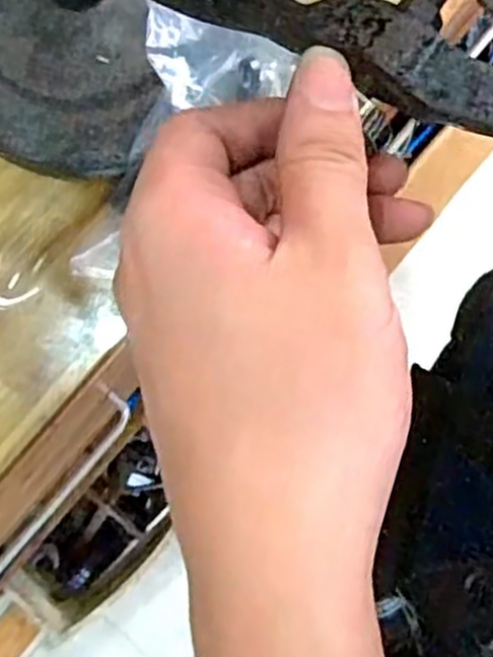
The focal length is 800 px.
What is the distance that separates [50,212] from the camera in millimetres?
578

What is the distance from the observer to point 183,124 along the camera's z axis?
0.699 ft

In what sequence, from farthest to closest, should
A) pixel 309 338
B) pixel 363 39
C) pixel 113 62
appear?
pixel 113 62 > pixel 363 39 > pixel 309 338

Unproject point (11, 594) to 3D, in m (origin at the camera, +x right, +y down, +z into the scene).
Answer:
(-0.323, 0.362, 1.136)

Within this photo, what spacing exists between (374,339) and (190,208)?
5.1 centimetres

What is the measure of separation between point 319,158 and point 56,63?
397 mm

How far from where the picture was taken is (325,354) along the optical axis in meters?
0.166

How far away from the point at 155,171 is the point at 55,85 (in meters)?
0.379

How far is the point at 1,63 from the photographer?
52.9cm

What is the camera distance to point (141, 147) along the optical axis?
54.2cm

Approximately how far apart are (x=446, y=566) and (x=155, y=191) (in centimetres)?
15.2

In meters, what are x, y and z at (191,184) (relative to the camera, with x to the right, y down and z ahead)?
(-0.013, -0.035, 0.188)

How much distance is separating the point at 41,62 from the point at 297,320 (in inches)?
16.98

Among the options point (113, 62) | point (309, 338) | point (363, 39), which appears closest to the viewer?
point (309, 338)

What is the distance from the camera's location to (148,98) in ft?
1.755

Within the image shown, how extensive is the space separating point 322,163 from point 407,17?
5.7cm

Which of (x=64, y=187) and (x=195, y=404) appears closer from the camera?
(x=195, y=404)

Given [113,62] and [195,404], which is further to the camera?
[113,62]

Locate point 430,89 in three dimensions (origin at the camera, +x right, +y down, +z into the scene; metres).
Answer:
(0.050, -0.065, 0.209)

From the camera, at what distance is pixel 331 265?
175 mm

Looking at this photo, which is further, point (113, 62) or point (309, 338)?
point (113, 62)

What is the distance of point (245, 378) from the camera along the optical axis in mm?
167

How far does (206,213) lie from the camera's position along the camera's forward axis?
0.180 meters
